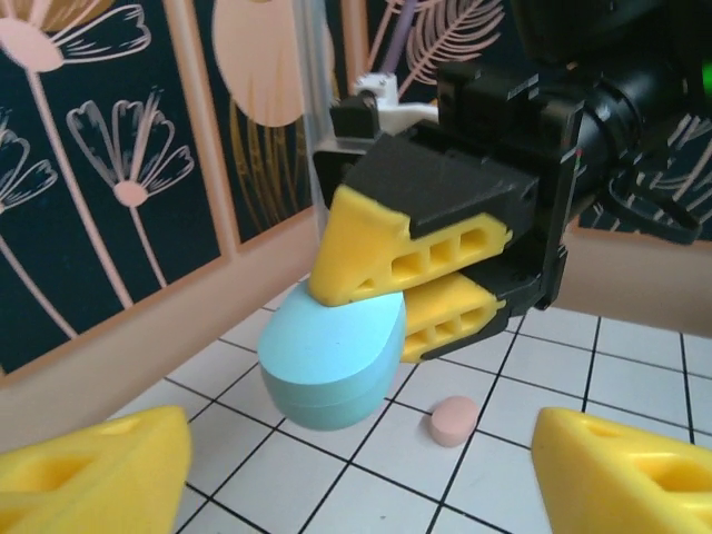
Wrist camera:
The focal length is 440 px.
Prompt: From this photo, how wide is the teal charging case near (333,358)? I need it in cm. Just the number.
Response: 4

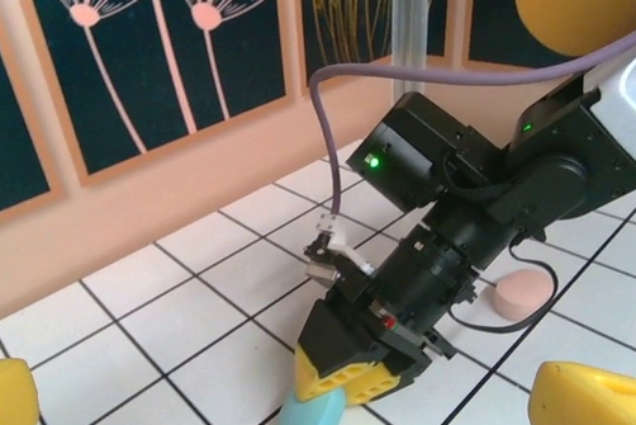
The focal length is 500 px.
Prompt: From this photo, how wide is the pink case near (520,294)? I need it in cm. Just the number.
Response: 4

